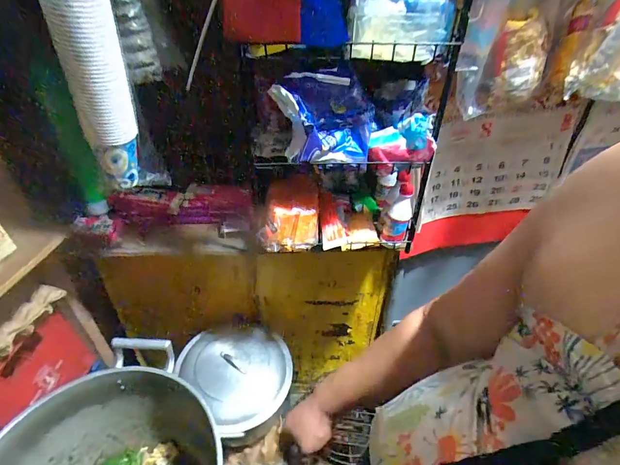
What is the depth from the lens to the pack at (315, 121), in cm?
56.4
